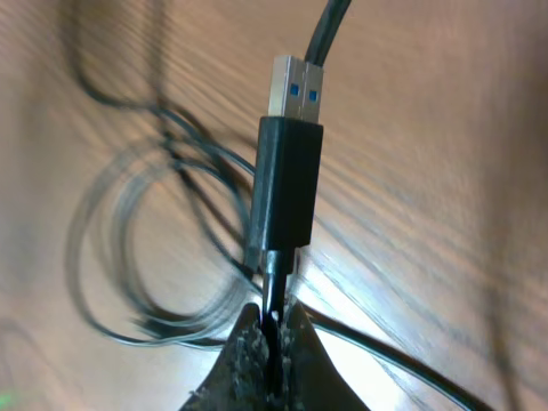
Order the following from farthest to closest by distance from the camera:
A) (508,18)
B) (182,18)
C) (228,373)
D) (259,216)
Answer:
(182,18) → (508,18) → (259,216) → (228,373)

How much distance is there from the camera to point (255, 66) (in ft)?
0.735

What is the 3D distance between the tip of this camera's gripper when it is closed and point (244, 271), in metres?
0.127

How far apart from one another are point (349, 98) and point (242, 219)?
92mm

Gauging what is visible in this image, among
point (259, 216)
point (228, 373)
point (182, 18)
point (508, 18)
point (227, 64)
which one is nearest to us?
point (228, 373)

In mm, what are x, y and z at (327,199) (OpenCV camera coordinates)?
(28, -3, 198)

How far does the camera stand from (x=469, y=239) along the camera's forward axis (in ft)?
0.540

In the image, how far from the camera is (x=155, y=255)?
25.9cm

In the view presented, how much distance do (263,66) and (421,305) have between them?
6.18 inches

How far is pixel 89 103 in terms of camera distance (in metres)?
0.305

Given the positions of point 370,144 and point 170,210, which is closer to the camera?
point 370,144

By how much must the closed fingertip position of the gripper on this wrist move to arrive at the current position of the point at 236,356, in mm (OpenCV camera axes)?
(-4, -7, -28)

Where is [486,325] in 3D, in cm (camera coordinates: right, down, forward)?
(9.1, 5.1, 16.0)

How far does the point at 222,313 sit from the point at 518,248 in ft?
0.524

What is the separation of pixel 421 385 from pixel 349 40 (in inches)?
6.82

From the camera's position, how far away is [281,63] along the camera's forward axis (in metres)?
0.085

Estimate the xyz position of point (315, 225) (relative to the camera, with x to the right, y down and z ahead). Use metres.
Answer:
(0.022, 0.011, 0.201)

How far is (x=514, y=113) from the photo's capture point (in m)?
0.158

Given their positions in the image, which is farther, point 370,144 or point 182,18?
point 182,18

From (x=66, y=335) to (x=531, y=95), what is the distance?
356 millimetres

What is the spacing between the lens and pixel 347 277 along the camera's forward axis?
19.1 cm

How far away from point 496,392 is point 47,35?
0.432 m

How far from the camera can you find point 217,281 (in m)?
0.231

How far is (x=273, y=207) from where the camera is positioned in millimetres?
85

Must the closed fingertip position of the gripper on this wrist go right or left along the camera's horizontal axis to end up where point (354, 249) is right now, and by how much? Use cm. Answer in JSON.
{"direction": "right", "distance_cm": 4.4}

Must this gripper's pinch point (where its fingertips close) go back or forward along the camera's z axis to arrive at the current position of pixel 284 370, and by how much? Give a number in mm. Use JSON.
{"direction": "back", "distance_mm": 32}

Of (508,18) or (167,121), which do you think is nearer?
(508,18)
